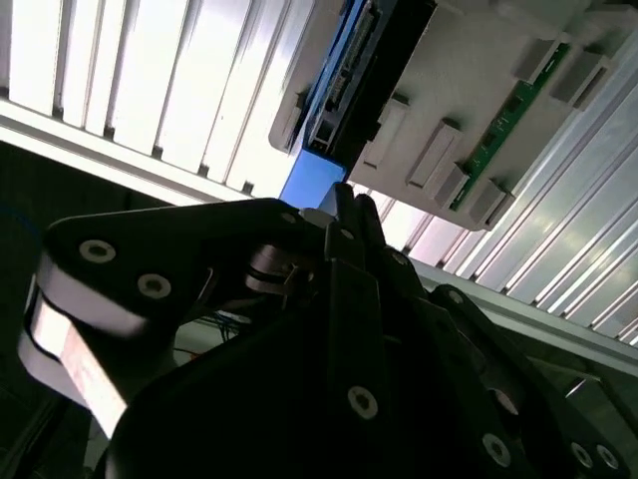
Operator: Depth of the surface at 76,91 from the viewer?
[a] 30.2 cm [b] 15.0 cm [c] 21.3 cm
Robot: [a] 30.2 cm
Operator: Depth of the surface at 391,79 from the viewer?
[a] 6.3 cm [b] 9.7 cm [c] 15.1 cm [d] 23.6 cm
Robot: [c] 15.1 cm
Operator: Depth of the surface at 153,249 from the viewer?
[a] 15.1 cm [b] 8.1 cm [c] 28.0 cm
Robot: [b] 8.1 cm
Operator: Depth of the surface at 637,296 from the viewer?
[a] 21.0 cm [b] 40.6 cm
Robot: [b] 40.6 cm
Operator: Depth of the surface at 179,108 from the viewer?
[a] 191.3 cm [b] 56.7 cm [c] 104.2 cm [d] 30.9 cm
Robot: [d] 30.9 cm
Operator: Depth of the surface at 154,170 from the viewer?
[a] 33.6 cm [b] 20.5 cm
Robot: [a] 33.6 cm
Operator: the camera and the surface at 157,160 less than 20 cm apart?
[a] No [b] Yes
Robot: [a] No
Operator: Taking depth into account, what's the distance between the surface at 179,108 and the surface at 153,249?
[a] 152.0 cm [b] 26.1 cm [c] 84.5 cm [d] 47.0 cm
Robot: [b] 26.1 cm
